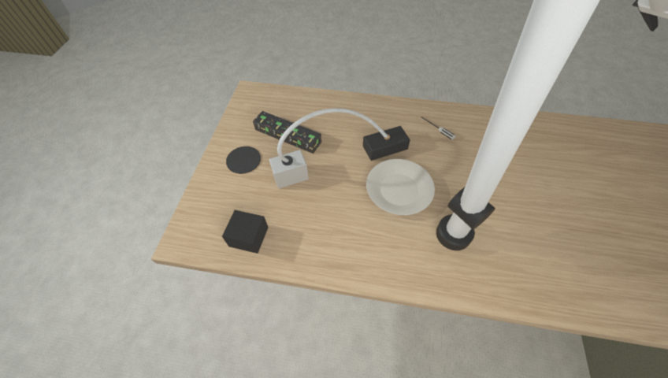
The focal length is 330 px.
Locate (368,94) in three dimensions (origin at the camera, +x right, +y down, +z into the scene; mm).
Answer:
(110, -303, 1077)

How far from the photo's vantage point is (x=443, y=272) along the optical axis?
29.47 inches

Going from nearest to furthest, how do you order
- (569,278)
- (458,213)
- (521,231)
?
(458,213), (569,278), (521,231)

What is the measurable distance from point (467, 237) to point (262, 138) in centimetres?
61.5

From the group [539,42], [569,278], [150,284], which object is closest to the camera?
[539,42]

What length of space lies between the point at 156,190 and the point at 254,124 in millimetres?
989

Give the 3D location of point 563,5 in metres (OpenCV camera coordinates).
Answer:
(0.184, -0.147, 0.268)

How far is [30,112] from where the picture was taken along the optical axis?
2008 millimetres

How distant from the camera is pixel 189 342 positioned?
128.6 cm

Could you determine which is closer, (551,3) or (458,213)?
(551,3)

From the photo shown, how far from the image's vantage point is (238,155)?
0.940 m

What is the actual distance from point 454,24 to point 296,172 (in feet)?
7.268

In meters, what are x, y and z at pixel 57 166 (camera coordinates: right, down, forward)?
(-1.466, -0.119, 1.774)

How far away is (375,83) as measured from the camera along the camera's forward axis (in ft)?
6.905

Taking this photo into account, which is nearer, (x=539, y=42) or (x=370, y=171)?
(x=539, y=42)

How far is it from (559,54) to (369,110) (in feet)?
2.443

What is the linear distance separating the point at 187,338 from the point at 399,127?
111.9 centimetres

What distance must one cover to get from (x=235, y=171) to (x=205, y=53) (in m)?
1.770

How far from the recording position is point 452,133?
0.957 meters

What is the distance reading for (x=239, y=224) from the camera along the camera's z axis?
0.757m

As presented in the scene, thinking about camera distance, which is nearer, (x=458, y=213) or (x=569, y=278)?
(x=458, y=213)

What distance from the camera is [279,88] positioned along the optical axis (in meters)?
1.100

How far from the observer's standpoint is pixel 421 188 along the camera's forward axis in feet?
2.838
